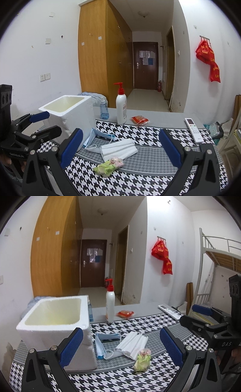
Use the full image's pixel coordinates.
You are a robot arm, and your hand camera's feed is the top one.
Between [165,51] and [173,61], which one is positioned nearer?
[173,61]

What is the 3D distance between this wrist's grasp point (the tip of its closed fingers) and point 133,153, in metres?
0.199

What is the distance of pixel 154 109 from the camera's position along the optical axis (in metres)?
2.169

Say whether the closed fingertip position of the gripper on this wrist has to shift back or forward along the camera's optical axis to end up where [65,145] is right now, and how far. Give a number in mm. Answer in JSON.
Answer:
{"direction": "back", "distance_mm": 58}

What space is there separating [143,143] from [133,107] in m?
2.003

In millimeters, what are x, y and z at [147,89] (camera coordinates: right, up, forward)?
(1144, 575, 3811)

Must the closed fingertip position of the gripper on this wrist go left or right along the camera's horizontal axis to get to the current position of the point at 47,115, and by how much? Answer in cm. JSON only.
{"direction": "left", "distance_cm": 18.5}

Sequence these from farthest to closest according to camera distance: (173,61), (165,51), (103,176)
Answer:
(165,51) > (173,61) > (103,176)

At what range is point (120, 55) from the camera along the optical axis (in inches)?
79.15

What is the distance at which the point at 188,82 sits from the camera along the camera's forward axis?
1.021 meters

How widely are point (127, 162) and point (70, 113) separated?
23.7cm

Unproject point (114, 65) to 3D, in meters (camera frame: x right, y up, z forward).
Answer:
(-0.119, 0.715, 1.711)

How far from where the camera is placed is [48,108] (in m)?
0.305

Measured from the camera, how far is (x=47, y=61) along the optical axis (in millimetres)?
879

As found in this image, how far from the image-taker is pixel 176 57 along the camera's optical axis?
1493mm

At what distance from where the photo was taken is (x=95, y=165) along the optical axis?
0.236 meters

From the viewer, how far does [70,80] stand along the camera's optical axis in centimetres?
139.3

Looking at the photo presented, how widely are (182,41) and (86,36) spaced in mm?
1653

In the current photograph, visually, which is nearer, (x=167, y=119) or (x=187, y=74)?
(x=167, y=119)

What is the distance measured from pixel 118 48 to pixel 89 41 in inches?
27.83

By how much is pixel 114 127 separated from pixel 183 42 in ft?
5.321

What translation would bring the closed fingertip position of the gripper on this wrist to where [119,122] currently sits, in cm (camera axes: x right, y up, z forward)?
(-0.6, -5.6, 30.8)

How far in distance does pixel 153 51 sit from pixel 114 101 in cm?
278.8

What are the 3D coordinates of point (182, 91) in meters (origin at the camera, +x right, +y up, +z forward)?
(1.025, 0.177, 1.263)

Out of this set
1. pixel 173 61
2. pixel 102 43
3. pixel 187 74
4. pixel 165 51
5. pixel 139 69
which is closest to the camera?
pixel 187 74

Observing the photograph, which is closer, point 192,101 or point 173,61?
point 192,101

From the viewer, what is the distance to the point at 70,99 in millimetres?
391
